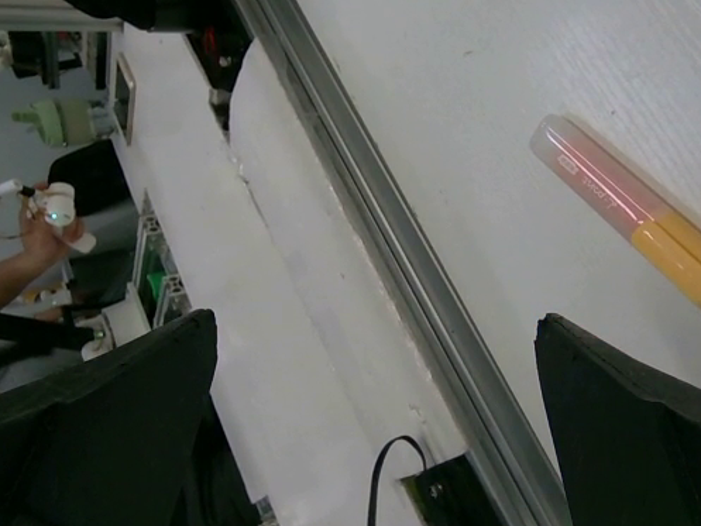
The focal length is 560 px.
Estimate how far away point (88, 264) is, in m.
2.865
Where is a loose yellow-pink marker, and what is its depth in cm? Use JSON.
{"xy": [636, 208], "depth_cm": 24.5}
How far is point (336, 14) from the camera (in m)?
0.413
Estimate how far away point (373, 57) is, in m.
0.389
